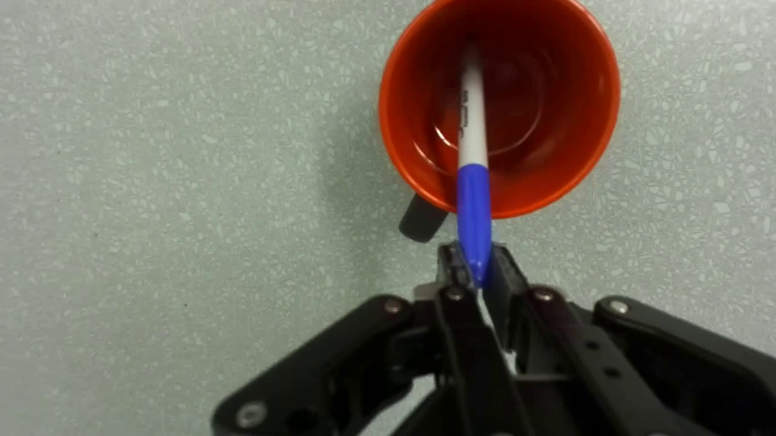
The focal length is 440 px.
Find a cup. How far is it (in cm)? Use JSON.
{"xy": [550, 76], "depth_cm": 22.0}
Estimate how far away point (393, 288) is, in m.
0.289
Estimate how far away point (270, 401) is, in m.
0.087
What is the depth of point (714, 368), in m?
0.097
